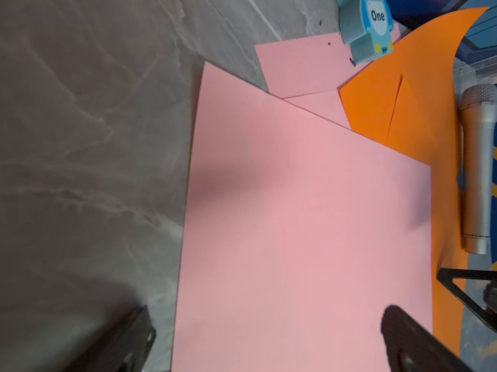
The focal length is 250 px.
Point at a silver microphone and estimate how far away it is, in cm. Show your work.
Pixel: (476, 167)
Endpoints: (468, 252), (481, 84)
Span in the image = √((481 − 468)² + (252 − 84)²) = 169 px
Physical span ≈ 23.3 cm
Depth = focal length × physical span / span in the image = 250 × 23.3 / 169 = 34.5 cm
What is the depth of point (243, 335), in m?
0.12
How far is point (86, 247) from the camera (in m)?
0.09
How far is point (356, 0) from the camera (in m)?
0.18
